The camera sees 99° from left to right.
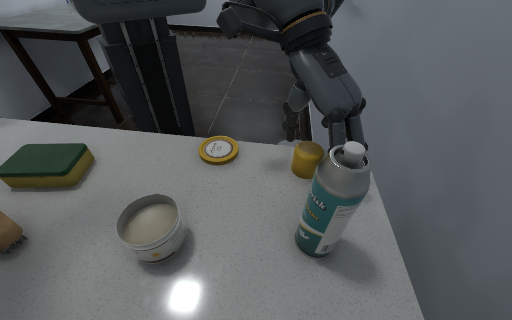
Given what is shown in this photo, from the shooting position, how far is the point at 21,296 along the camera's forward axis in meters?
0.222

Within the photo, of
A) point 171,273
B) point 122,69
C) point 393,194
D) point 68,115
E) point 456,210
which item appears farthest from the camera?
point 68,115

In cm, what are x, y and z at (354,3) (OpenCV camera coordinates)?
(46.9, -74.5, 104.3)

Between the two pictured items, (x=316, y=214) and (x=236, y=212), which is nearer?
(x=316, y=214)

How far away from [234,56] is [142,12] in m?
3.073

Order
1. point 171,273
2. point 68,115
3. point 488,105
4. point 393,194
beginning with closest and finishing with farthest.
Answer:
1. point 171,273
2. point 488,105
3. point 393,194
4. point 68,115

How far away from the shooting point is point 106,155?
0.374 metres

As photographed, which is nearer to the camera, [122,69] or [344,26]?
[122,69]

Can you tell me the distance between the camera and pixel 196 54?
10.873ft

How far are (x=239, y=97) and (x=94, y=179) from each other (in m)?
2.179

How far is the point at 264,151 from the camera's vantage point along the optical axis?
0.392 meters

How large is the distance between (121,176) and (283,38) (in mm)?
307

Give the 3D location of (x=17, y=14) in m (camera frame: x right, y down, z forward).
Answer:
(-1.831, -1.117, 1.682)

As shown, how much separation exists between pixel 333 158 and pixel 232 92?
8.018 feet

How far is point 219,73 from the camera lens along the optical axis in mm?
2835

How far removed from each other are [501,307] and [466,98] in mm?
310

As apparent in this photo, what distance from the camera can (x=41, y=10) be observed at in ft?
5.929

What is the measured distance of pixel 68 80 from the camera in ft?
7.032

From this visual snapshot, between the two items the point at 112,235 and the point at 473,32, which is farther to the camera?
the point at 473,32

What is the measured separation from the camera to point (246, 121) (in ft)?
6.770

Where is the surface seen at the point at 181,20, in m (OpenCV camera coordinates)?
(-1.403, -2.627, 4.127)

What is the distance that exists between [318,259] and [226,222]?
0.398 feet

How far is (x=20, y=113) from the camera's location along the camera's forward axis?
69.66 inches
